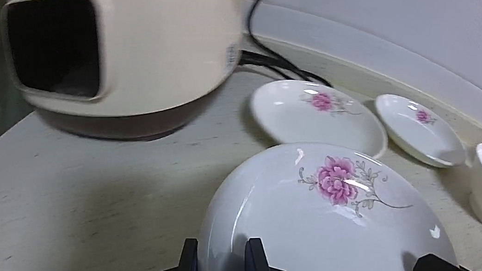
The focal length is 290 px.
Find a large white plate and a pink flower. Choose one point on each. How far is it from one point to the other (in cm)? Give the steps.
Large white plate: pixel (293, 111), depth ≈ 32.9 cm
Pink flower: pixel (335, 176), depth ≈ 16.5 cm
Gap in the image plane ≈ 7.6 cm
Depth gap = 32.9 - 16.5 = 16.4 cm
Distance = √(gap in the image plane² + depth gap²) = √(7.6² + 16.4²) = 18.1 cm
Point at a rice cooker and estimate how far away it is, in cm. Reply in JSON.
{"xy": [121, 45], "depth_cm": 17.5}
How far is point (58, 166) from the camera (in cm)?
23.3
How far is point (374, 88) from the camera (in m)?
0.39
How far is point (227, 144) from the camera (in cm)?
27.5
